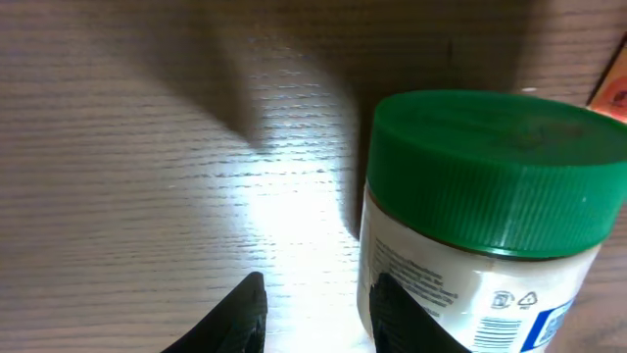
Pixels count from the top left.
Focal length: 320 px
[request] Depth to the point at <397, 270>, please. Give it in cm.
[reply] 8.9 centimeters.
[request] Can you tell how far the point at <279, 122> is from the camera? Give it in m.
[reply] 0.118 meters.
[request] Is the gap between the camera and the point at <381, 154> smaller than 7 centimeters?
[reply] No.
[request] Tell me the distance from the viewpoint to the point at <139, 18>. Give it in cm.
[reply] 9.8 centimeters.
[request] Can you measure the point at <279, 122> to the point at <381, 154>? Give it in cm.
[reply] 4.7 centimeters.
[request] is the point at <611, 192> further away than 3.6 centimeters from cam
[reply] Yes.
